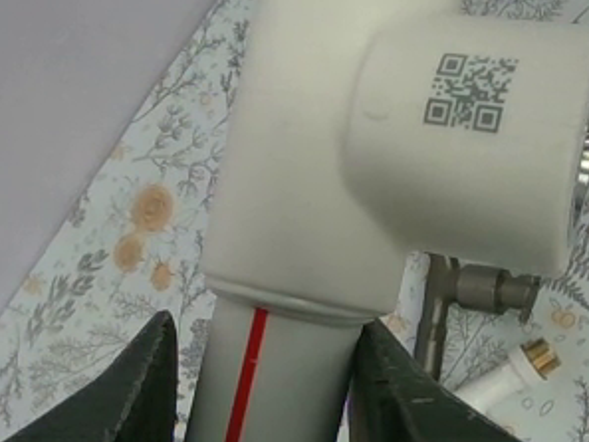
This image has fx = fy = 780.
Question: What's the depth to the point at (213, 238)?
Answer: Around 12.8 cm.

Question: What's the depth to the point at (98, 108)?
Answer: Around 61.7 cm.

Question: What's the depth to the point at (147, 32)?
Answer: Around 60.9 cm.

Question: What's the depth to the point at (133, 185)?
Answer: Around 63.3 cm.

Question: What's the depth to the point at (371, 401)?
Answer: Around 11.3 cm.

